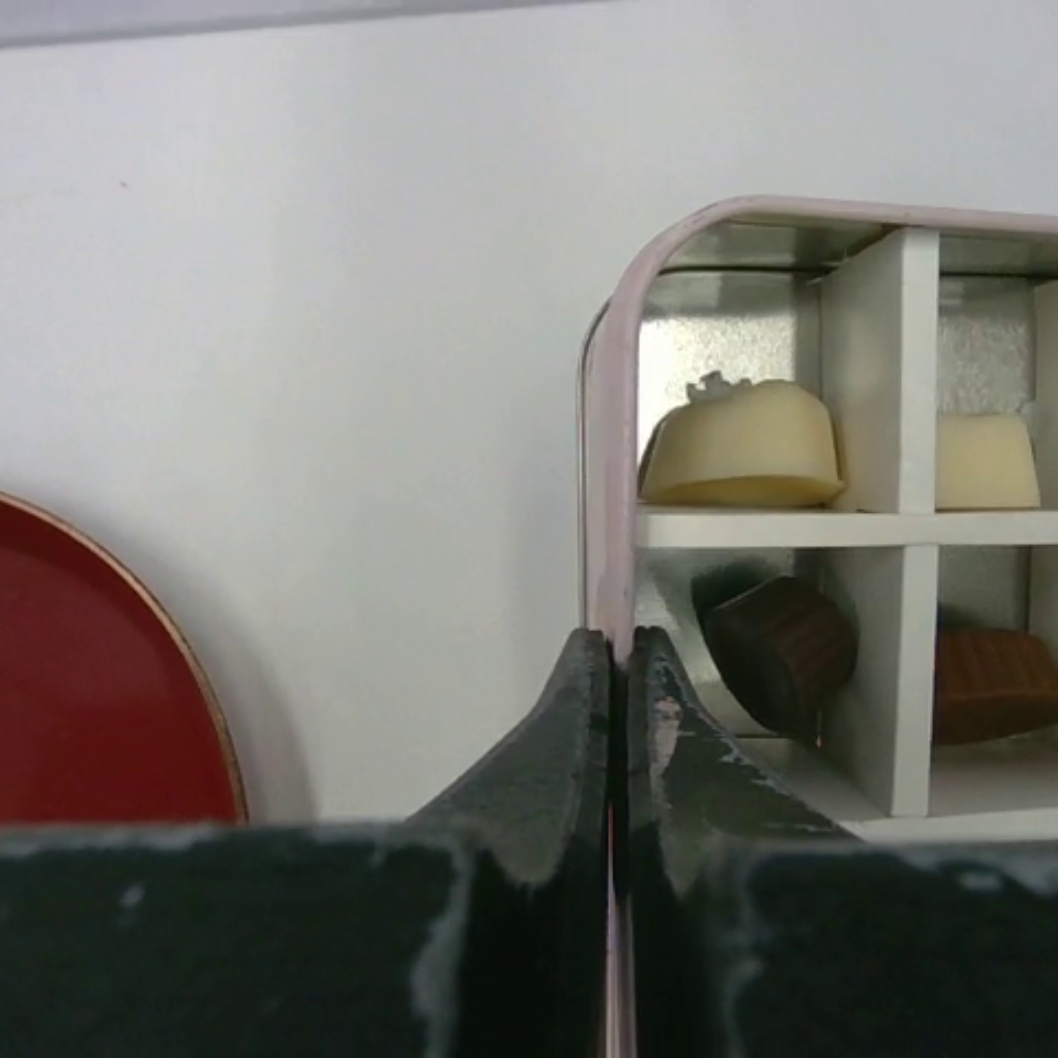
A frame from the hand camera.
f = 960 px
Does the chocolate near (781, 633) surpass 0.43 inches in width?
Yes
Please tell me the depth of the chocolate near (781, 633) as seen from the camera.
6.1 inches or so.
